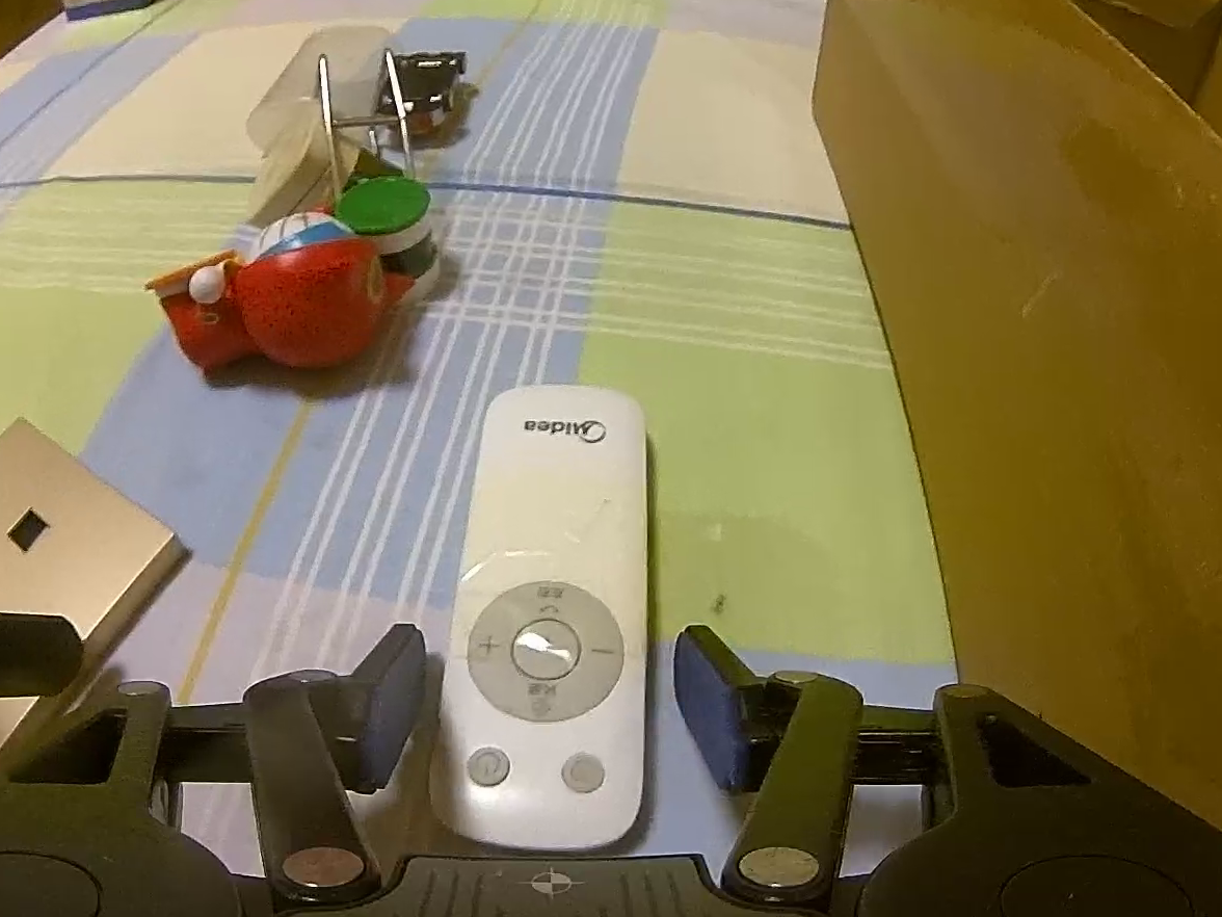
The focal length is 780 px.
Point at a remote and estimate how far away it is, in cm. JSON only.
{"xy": [537, 762], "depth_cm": 14.4}
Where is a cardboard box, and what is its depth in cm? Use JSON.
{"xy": [1109, 185], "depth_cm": 9.9}
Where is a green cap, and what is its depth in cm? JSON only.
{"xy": [393, 204], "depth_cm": 23.1}
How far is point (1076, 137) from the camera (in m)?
0.107
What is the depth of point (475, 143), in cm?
30.5
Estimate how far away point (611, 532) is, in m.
0.174
